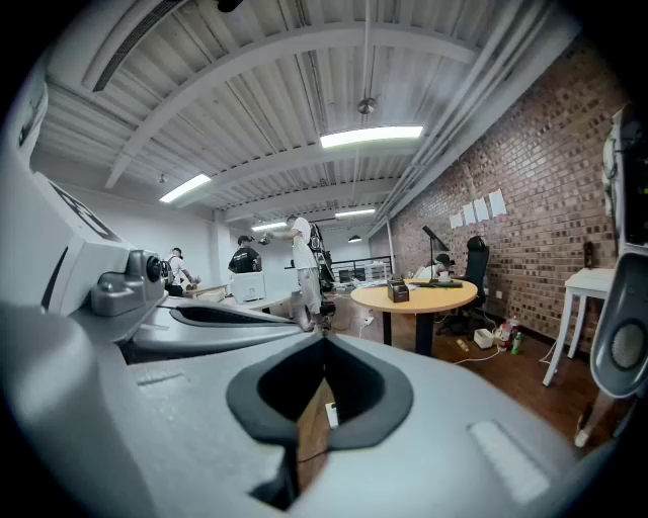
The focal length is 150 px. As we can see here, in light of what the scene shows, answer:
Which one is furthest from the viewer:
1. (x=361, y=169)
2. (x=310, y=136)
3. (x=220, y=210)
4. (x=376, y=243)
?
(x=376, y=243)

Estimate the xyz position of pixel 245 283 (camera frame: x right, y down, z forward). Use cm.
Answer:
(-74.4, 24.3, 131.3)

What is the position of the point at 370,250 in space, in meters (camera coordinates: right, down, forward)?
(1.698, -0.279, 5.760)

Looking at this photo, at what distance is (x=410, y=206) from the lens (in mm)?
3841

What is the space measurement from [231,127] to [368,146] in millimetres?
2117

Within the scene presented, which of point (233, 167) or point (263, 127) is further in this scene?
point (233, 167)

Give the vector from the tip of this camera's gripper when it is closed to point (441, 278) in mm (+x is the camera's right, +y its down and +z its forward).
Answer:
(1037, 135, 1060)

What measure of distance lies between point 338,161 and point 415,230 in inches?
104.14

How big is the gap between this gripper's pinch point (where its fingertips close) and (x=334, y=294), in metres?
4.540

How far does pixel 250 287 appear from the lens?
1.338 m

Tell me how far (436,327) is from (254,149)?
155.10 inches

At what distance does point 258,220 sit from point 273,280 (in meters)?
4.400

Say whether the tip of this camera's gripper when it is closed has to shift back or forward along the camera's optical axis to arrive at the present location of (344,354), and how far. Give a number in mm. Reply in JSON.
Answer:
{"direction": "back", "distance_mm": 23}

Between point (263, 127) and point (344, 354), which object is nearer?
point (344, 354)

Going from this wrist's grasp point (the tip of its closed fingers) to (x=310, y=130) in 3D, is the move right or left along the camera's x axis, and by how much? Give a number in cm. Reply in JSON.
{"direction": "left", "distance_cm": 23.7}

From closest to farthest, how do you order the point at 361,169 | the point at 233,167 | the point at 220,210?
1. the point at 233,167
2. the point at 361,169
3. the point at 220,210

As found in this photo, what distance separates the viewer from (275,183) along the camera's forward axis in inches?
136.23

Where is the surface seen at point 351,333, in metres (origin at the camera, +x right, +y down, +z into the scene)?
(0.388, 1.139, 2.146)

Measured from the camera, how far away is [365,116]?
170.8 cm

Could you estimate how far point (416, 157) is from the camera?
218.0 centimetres

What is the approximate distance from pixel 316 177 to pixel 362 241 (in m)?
3.066

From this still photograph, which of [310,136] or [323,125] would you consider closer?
[323,125]

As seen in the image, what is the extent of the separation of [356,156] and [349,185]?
165.2 centimetres

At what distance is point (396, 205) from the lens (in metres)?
4.822

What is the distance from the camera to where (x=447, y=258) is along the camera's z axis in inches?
70.03

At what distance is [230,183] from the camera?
2.533 metres

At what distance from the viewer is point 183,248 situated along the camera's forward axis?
9.972 ft
